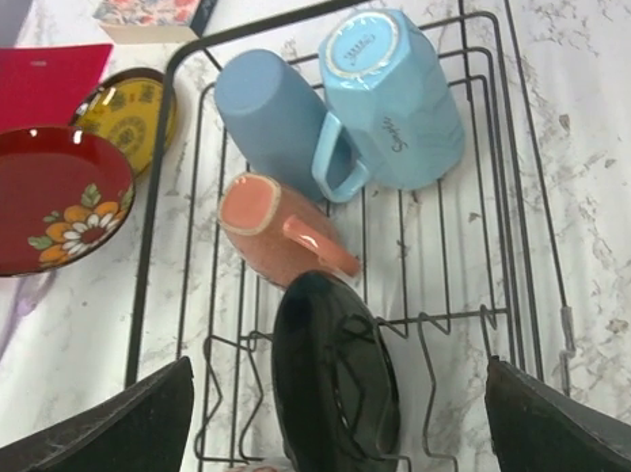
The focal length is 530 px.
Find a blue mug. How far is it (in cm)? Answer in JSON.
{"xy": [391, 99], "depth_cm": 31.8}
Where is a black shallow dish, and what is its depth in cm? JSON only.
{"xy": [337, 394], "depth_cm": 27.7}
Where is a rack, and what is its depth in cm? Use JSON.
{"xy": [457, 252], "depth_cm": 39.9}
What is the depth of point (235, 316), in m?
0.451
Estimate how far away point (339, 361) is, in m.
0.287
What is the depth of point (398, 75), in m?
0.308
